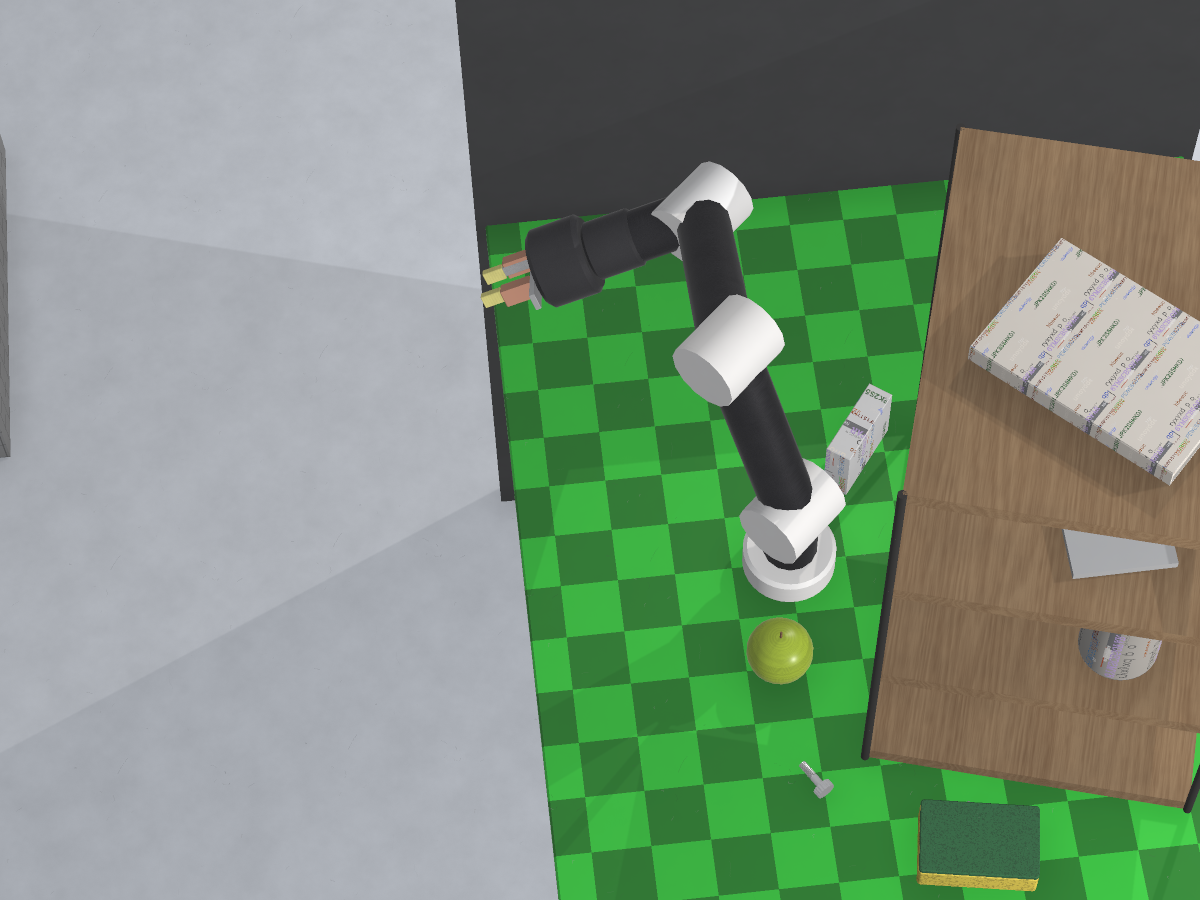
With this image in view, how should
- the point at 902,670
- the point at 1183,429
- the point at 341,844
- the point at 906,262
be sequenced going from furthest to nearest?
the point at 341,844, the point at 906,262, the point at 902,670, the point at 1183,429

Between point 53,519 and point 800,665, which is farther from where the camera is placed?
point 53,519

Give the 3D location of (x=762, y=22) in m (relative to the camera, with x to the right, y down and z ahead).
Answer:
(0.161, -0.424, 3.061)

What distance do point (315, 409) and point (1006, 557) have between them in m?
1.421

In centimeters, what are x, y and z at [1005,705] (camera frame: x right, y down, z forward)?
(39.6, 24.9, 301.0)

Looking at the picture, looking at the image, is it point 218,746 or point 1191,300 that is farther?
point 218,746

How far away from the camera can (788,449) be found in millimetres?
2932

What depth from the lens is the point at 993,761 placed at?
2.981 meters

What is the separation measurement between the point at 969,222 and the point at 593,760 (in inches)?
26.87

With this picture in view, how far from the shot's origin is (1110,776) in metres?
2.971

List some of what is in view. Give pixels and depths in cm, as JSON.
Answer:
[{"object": "book", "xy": [1102, 358], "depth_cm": 258.3}, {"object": "box", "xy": [858, 437], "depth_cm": 309.6}]

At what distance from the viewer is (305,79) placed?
13.718 feet

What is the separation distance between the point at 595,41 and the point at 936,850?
33.85 inches

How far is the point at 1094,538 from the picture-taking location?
8.874 ft

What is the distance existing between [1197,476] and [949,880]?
0.561 meters

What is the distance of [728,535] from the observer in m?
3.126

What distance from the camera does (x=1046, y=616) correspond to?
268.2 centimetres

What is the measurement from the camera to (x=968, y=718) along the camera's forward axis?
9.855 ft
